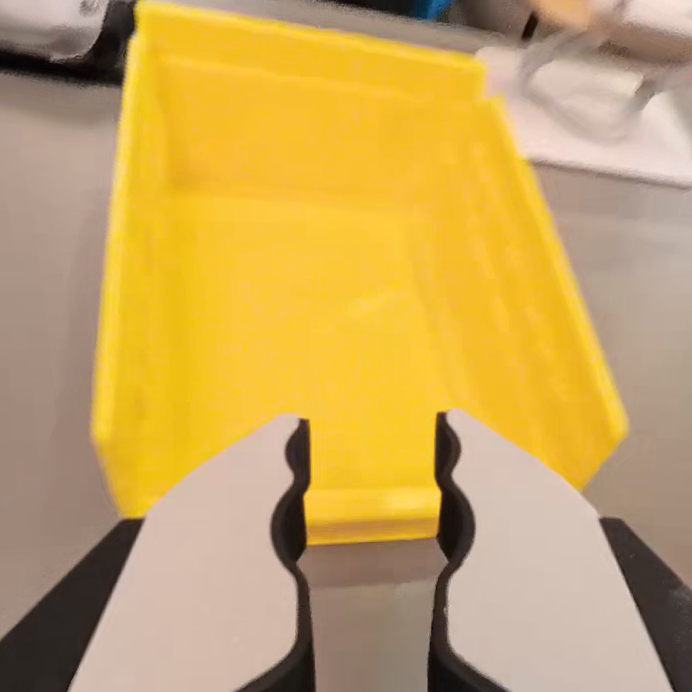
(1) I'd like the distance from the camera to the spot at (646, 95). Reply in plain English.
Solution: Measured from the camera, the spot at (646, 95) is 25 inches away.
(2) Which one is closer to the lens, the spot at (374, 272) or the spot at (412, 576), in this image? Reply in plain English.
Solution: In the comparison between the spot at (374, 272) and the spot at (412, 576), the closer to the camera is the spot at (412, 576).
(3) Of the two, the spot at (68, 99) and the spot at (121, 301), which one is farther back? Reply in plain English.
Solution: For the spot at (68, 99) versus the spot at (121, 301), the deeper object is the spot at (68, 99).
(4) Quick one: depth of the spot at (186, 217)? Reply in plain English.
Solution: The camera's distance to the spot at (186, 217) comes out to 17 inches.
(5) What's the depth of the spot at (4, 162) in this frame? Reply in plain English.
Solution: In this image, the depth of the spot at (4, 162) is roughly 17 inches.
